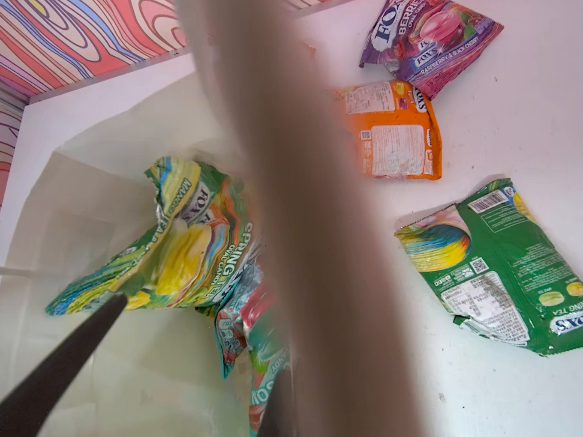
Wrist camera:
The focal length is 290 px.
Which edge of the image, right or left, is the orange pouch at pixel column 389, row 119 closer to than the gripper is? Right
If a tracker's offset is estimated x minus true x (rightward positive), and it put the estimate on the green pouch at pixel column 497, row 274 when the truth was the orange pouch at pixel column 389, row 119, is the offset negative or positive? Positive
If the camera pans right, will the green pouch at pixel column 497, row 274 drift toward the middle of the frame? Yes
